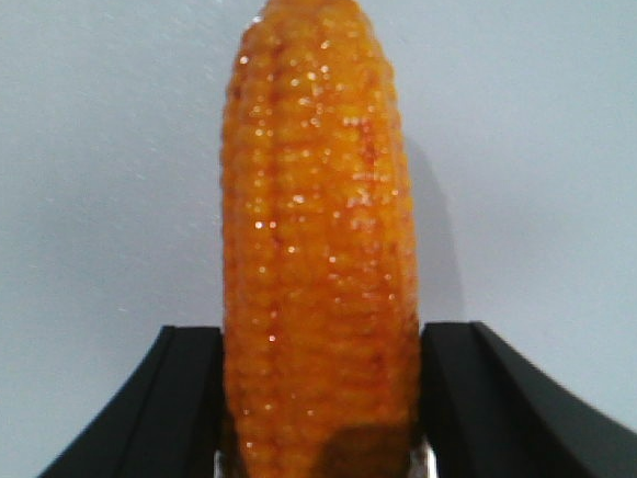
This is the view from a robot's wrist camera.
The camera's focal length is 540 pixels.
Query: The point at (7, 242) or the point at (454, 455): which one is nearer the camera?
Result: The point at (454, 455)
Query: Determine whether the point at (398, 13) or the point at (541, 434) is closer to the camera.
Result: The point at (541, 434)
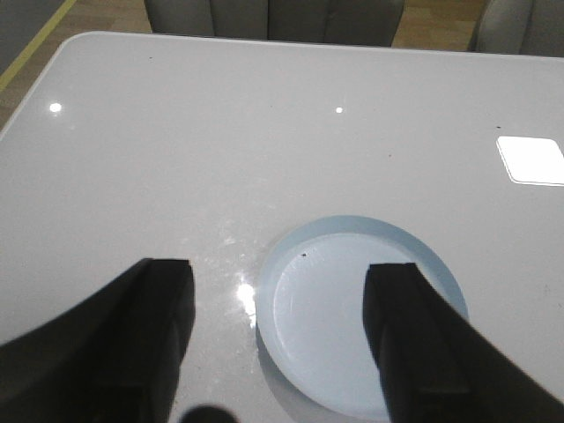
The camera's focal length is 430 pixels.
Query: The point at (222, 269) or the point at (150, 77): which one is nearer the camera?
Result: The point at (222, 269)
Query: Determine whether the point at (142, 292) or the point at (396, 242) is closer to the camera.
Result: The point at (142, 292)
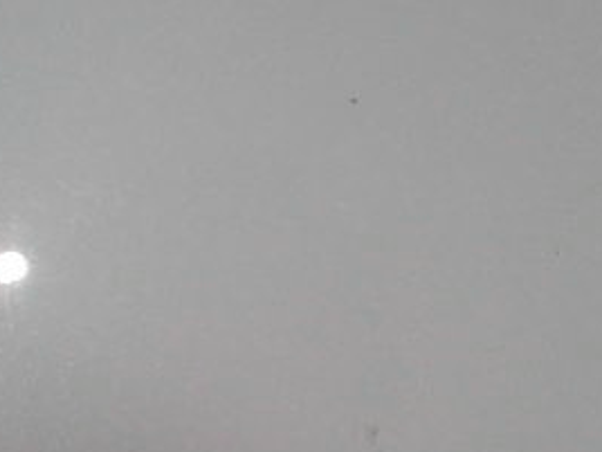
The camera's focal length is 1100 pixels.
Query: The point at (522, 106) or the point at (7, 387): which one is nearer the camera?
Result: The point at (7, 387)
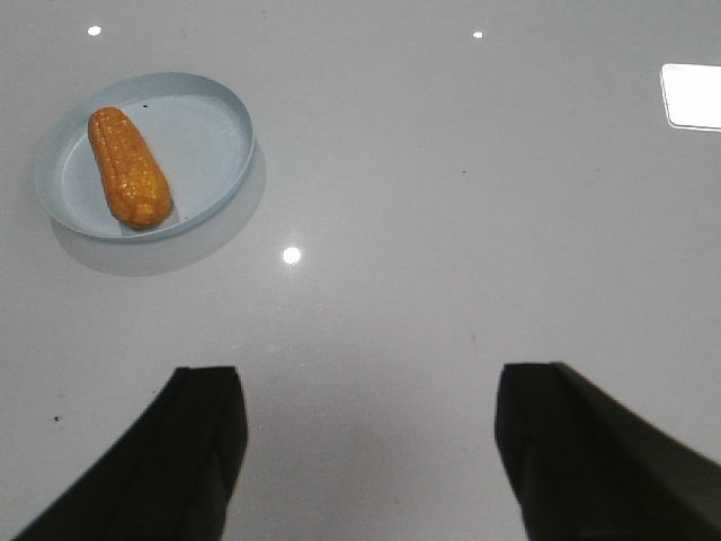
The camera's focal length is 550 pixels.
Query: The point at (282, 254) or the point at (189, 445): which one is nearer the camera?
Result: The point at (189, 445)
